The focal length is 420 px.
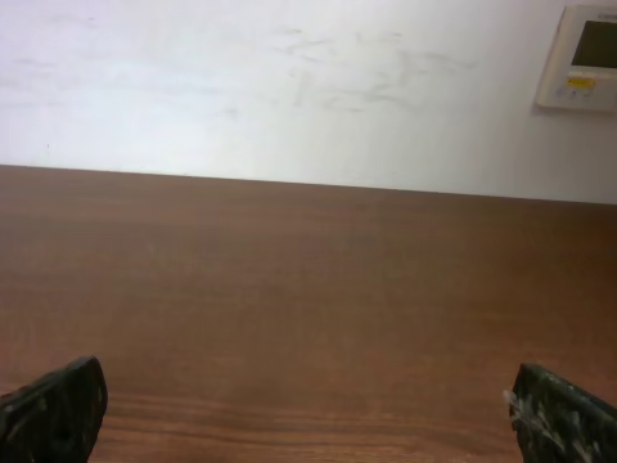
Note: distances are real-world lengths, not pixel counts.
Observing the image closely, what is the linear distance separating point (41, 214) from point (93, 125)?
158 millimetres

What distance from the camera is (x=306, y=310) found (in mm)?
380

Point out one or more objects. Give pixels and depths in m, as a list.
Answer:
- wall control panel [611,55]: 0.537 m

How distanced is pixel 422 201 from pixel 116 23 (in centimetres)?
47.0

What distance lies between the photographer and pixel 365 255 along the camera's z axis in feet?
1.538

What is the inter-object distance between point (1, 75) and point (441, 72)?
58.6 centimetres

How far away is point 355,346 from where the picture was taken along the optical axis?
0.345m

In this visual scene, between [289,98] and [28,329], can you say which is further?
[289,98]

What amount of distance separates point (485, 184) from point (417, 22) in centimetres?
26.1

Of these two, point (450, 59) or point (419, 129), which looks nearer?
point (450, 59)

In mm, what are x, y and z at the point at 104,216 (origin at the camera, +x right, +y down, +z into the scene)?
(-245, -18, 503)

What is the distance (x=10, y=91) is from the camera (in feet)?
1.843

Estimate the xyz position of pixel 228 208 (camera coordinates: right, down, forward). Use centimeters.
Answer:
(-10.4, -2.9, 54.2)

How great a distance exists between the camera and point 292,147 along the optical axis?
23.83 inches

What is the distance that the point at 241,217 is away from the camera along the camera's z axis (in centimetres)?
52.4

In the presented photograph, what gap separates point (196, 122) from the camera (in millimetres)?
585

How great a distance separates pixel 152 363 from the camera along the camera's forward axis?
1.032ft

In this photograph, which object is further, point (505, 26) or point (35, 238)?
point (505, 26)
